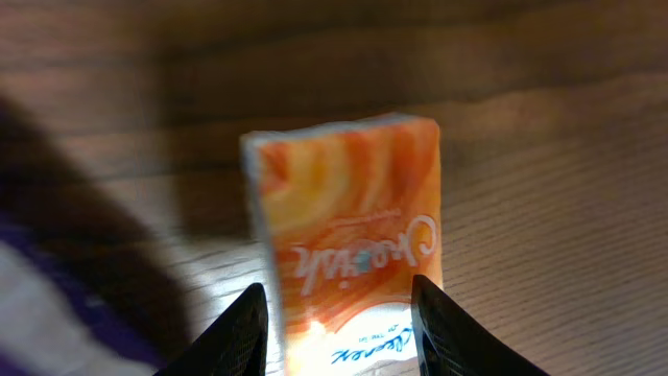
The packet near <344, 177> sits 9.5 centimeters from the camera.
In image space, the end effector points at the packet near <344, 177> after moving up.
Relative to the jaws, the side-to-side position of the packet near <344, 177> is 0.4 centimeters right.
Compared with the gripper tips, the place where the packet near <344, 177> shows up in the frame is higher.
